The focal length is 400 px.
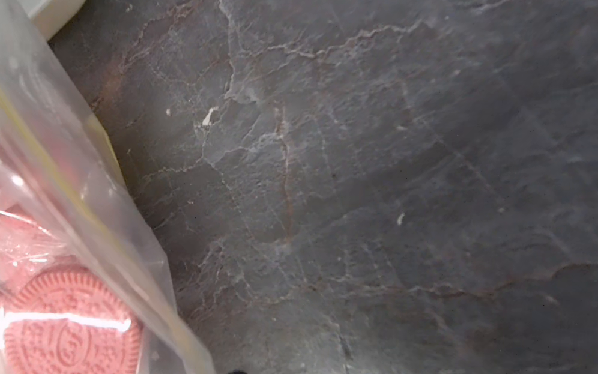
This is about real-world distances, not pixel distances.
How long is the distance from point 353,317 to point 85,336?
89 mm

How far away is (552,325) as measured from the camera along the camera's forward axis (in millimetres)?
118

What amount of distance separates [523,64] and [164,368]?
5.17 inches

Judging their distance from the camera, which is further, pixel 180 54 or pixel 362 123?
pixel 180 54

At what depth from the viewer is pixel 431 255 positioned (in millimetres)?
127

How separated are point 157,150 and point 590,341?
140 millimetres

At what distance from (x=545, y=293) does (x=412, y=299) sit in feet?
0.097

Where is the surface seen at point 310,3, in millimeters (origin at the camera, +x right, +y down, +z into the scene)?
(3, -56, 136)

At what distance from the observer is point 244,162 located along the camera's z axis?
0.146 meters

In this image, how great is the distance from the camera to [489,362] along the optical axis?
4.82 inches

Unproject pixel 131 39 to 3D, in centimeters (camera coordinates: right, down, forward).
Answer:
(-7.3, -6.1, 16.4)

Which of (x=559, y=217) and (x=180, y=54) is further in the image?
(x=180, y=54)

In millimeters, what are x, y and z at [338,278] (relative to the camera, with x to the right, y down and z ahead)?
(11, 27, 135)

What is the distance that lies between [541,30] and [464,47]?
16 mm

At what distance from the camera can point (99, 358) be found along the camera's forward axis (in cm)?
12.8

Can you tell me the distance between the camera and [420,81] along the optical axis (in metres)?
0.126

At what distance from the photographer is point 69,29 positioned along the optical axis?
0.584 ft

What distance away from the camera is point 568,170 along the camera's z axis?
0.382 feet

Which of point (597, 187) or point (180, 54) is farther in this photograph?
point (180, 54)

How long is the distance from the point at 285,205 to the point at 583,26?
0.085m

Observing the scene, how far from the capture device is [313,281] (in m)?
0.138
